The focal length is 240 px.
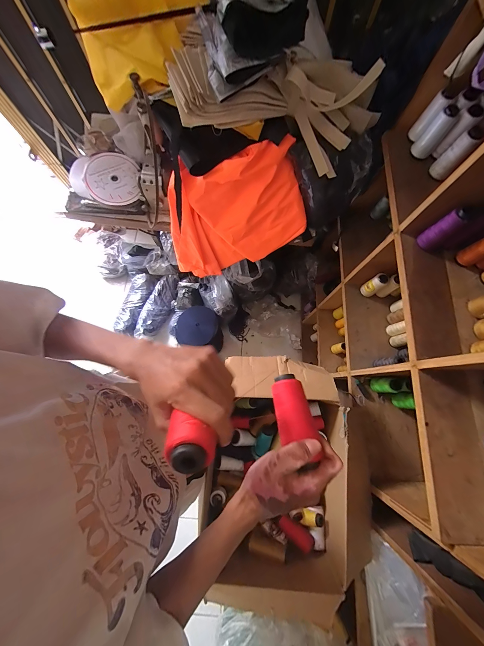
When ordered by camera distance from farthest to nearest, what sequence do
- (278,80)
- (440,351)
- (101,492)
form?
(278,80) → (440,351) → (101,492)

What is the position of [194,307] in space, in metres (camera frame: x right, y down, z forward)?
(-0.269, -0.089, 1.386)

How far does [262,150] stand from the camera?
2.254 feet

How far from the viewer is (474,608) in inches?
17.28

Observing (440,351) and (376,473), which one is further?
(376,473)

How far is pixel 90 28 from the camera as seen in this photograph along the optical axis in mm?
568

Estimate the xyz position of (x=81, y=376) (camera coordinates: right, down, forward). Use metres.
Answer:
(-0.209, 0.070, 0.317)

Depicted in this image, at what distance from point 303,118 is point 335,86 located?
0.334 feet

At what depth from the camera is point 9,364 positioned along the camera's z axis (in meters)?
0.235

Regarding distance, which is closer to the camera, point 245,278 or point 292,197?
point 292,197

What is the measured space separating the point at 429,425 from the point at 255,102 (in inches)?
33.26

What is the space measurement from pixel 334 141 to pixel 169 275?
1057 millimetres

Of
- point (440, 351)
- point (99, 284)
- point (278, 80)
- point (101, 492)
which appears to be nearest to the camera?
point (101, 492)

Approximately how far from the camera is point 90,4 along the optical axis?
539 mm

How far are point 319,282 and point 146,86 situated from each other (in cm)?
98.4

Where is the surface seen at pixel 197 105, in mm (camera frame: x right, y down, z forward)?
(-104, -514, 575)

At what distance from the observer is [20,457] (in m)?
0.195

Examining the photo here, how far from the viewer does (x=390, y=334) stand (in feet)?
2.811

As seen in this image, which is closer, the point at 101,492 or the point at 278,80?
the point at 101,492

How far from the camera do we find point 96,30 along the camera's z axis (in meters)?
0.573

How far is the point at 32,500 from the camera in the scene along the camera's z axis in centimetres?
18.6

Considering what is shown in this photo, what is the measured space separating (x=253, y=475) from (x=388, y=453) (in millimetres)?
727

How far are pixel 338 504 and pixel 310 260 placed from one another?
1019 mm
